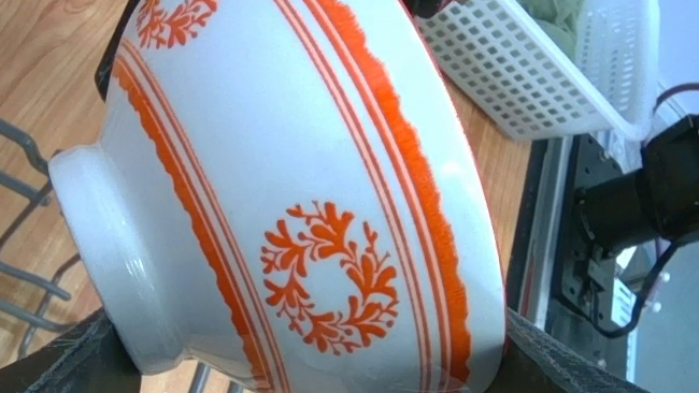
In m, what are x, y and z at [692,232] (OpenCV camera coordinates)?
(0.266, 0.029, 0.555)

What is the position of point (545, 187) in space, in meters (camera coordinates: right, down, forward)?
(0.172, -0.007, 0.627)

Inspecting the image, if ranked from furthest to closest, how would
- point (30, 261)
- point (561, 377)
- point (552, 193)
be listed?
point (552, 193) > point (30, 261) > point (561, 377)

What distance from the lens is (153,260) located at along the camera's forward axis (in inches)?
4.56

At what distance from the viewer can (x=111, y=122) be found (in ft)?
0.404

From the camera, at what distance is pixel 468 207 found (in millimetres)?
106

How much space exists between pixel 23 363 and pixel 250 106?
51 mm

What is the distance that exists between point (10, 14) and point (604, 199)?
1.576 ft

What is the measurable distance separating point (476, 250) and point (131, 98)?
2.46 inches

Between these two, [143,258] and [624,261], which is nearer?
[143,258]

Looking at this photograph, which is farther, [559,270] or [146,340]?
[559,270]

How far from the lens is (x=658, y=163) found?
56.9cm

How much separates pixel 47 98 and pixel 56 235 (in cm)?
7.4

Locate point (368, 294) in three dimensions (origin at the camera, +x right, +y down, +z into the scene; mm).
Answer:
(3, 15, 107)

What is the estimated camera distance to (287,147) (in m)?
0.104

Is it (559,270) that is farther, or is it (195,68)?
(559,270)

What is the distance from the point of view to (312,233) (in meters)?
0.105

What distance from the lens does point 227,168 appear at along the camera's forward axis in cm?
10.6

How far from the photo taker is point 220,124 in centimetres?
10.7

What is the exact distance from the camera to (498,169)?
1.951ft

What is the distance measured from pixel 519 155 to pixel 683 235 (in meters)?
0.147

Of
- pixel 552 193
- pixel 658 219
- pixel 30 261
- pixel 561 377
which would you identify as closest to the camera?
pixel 561 377

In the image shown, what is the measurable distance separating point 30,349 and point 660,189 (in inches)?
18.72
